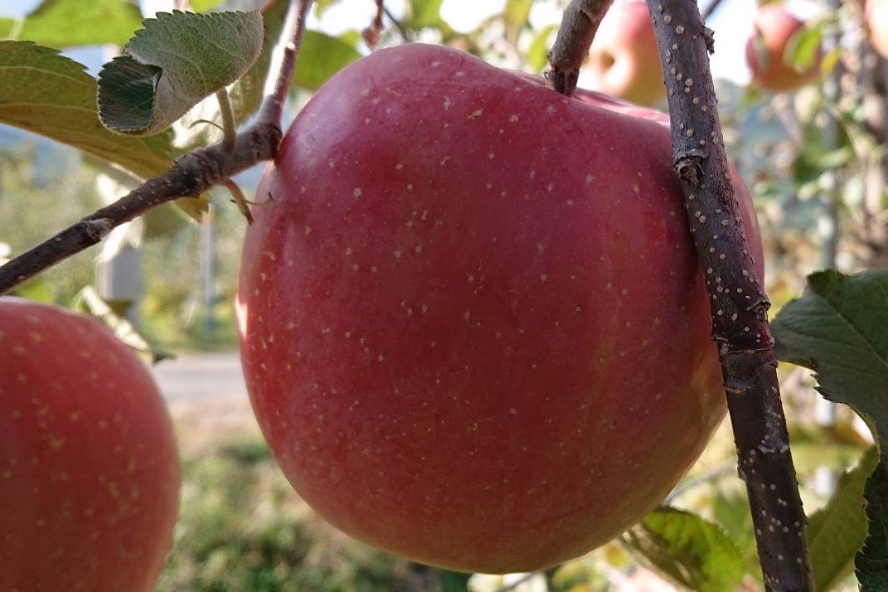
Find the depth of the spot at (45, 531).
Approximately 26.3 cm.
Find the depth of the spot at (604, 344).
Approximately 22.0 cm.
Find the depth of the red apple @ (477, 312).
Approximately 21.6 cm.
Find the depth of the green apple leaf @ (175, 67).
Approximately 19.5 cm.
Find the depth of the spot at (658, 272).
Approximately 22.3 cm.
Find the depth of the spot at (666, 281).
Approximately 22.4 cm.
